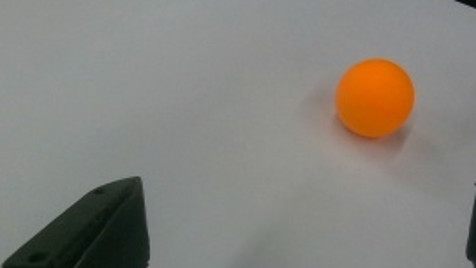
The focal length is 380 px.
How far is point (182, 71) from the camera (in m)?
0.225
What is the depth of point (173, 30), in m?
0.250
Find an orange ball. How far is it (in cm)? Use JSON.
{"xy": [374, 99], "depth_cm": 18.5}
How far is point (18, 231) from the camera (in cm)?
15.1
